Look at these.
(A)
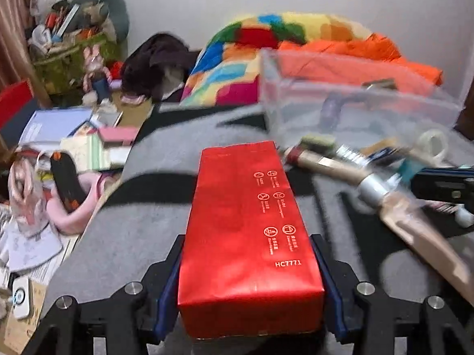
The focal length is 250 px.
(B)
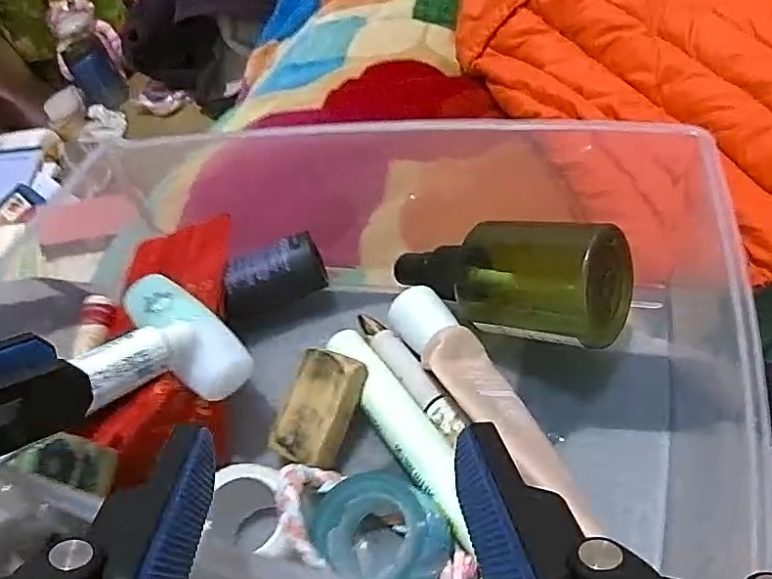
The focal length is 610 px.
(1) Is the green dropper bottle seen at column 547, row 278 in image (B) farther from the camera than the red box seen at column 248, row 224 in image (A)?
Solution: yes
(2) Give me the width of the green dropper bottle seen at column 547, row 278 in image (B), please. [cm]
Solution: approximately 3.7 cm
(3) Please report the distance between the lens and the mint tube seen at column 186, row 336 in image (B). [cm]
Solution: approximately 20.3 cm
